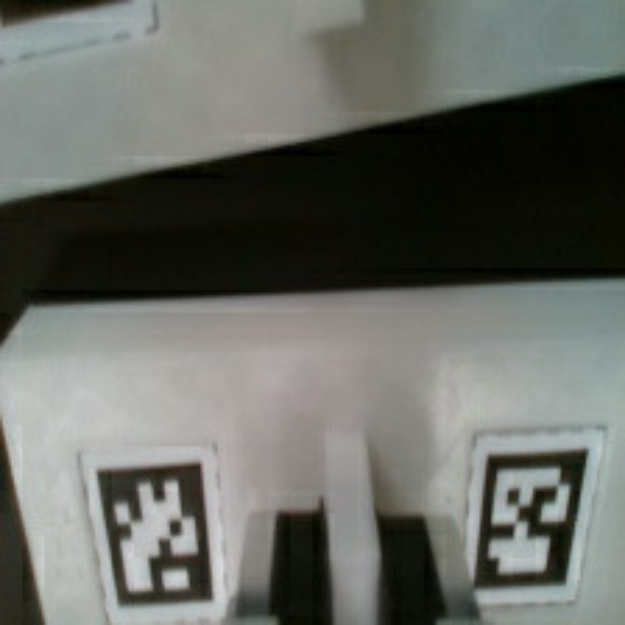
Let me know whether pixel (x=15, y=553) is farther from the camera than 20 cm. no
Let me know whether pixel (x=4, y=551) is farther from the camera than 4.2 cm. yes
